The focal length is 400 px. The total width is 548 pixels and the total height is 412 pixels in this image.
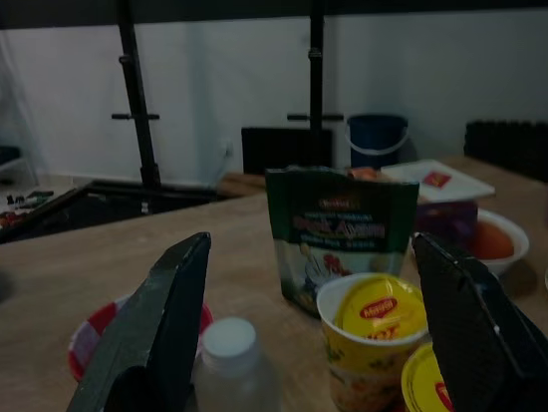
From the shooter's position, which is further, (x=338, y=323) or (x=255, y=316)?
(x=255, y=316)

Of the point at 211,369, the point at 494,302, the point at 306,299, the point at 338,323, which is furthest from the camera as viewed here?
the point at 306,299

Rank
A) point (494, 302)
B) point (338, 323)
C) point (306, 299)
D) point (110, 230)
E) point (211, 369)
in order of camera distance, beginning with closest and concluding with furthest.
point (494, 302) < point (211, 369) < point (338, 323) < point (306, 299) < point (110, 230)

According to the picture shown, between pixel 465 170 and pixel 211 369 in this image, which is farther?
pixel 465 170

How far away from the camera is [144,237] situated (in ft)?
2.113

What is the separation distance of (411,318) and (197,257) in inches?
11.04

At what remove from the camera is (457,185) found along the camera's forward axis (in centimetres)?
77.1

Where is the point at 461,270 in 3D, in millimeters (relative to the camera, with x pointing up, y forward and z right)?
(-14, 85, 40)

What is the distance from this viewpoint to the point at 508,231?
1.746ft

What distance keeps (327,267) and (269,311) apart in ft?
0.315

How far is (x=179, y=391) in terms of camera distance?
3.11 inches

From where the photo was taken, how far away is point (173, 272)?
8.4 cm

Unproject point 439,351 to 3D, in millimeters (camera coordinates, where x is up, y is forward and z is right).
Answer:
(-34, 92, 39)

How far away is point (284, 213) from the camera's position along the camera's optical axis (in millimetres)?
434

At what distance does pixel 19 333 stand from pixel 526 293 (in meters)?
0.605

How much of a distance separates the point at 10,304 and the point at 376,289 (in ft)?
1.470

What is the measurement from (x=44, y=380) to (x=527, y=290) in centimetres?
55.6

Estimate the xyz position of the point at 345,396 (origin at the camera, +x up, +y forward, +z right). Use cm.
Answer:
(-16.2, 33.8, 6.1)

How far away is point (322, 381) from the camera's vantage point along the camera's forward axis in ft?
1.262

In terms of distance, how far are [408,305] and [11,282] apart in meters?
0.512

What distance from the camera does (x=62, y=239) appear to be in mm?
643

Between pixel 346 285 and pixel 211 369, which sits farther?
pixel 346 285

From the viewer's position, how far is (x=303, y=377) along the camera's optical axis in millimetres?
390
